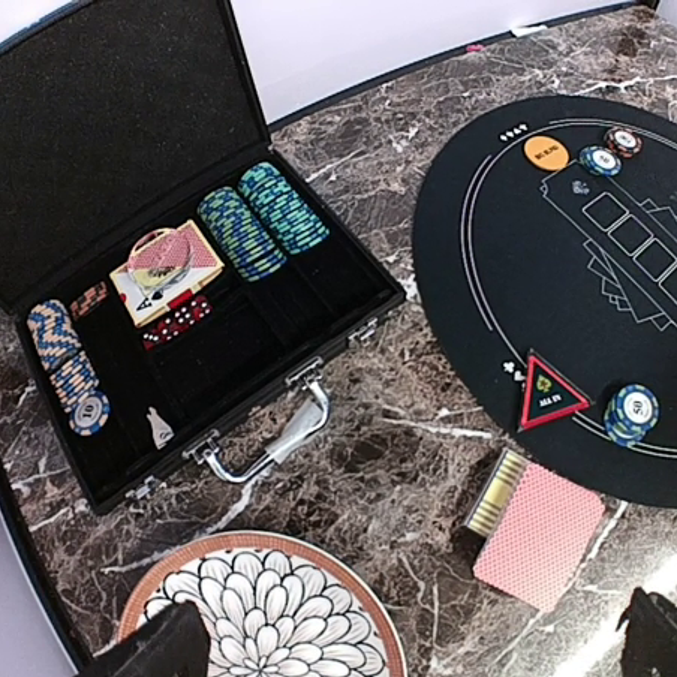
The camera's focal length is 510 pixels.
Does the black case near <84, 138> appear somewhere other than right of the photo's centre?
yes

If the items were numbered upward starting from the bottom of the picture, which of the red triangular marker near <551, 397> or the red-backed card deck near <533, 550> gets the smaller number?
the red-backed card deck

